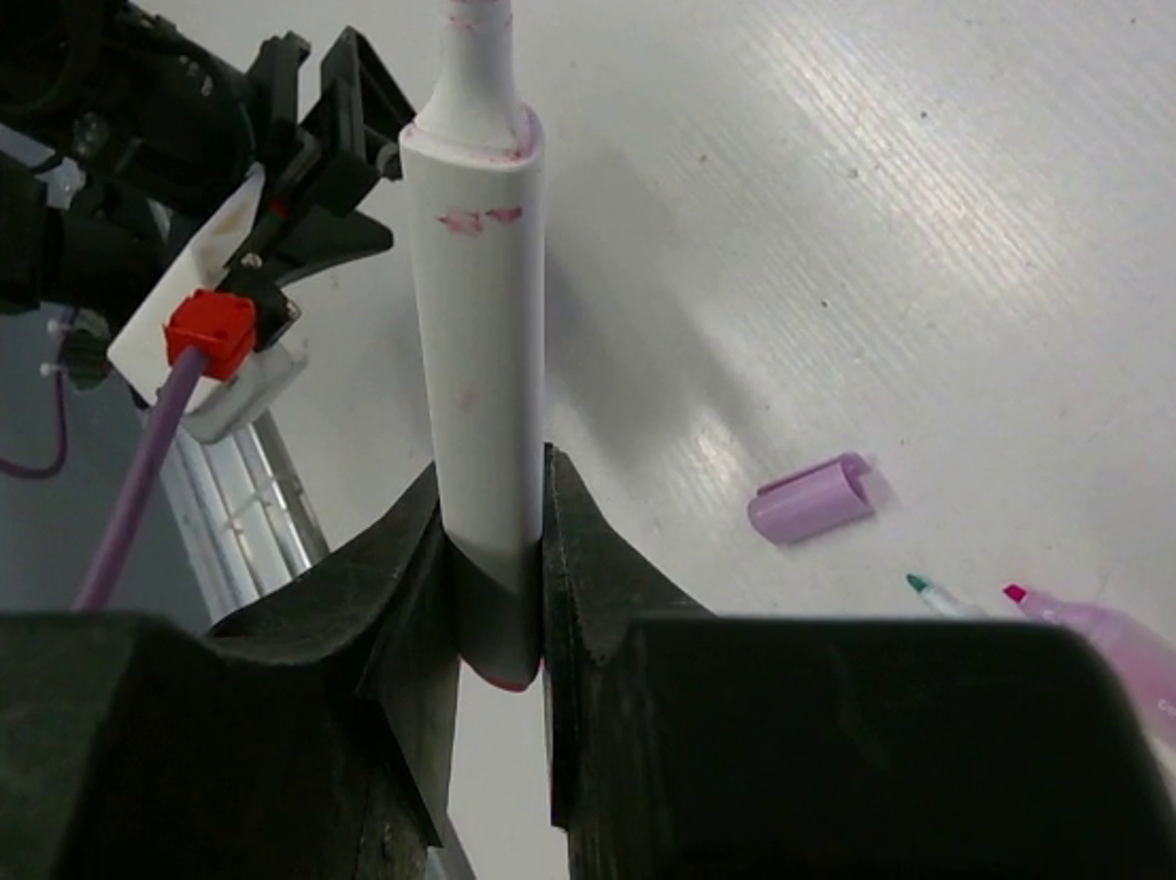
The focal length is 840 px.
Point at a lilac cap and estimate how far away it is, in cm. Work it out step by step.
Pixel: (817, 498)
Opposite edges: (753, 523), (861, 482)
Apparent size = sqrt((861 - 753)^2 + (523 - 482)^2) = 116 px
Real size: about 4.1 cm
Distance from the camera = focal length * real size / apparent size = 840 * 4.1 / 116 = 29.7 cm
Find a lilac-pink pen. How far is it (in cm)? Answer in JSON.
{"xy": [1157, 672], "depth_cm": 24.9}
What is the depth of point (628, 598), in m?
0.083
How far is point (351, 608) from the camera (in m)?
0.080
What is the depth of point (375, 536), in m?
0.102
